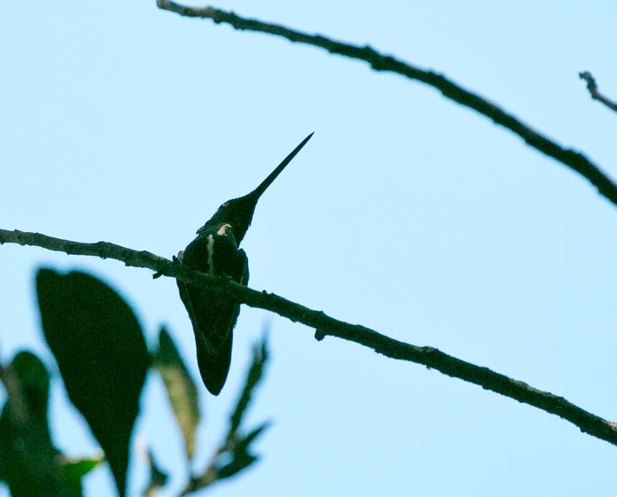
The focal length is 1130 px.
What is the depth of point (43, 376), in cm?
39.2
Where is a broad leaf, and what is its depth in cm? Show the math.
Location: (178, 388)
Opposite edges: (161, 328), (192, 457)
Apparent size = sqrt((192 - 161)**2 + (457 - 328)**2) = 133 px
True size ~ 4.8 cm
Distance from the camera = focal length * true size / apparent size = 1130 * 4.8 / 133 = 40.8 cm
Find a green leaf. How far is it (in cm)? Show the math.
Location: (96, 357)
Opposite edges: (70, 273), (124, 494)
Apparent size = sqrt((124 - 70)**2 + (494 - 273)**2) = 228 px
True size ~ 8.0 cm
Distance from the camera = focal length * true size / apparent size = 1130 * 8.0 / 228 = 39.6 cm
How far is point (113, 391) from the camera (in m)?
0.395
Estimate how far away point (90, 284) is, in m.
0.395
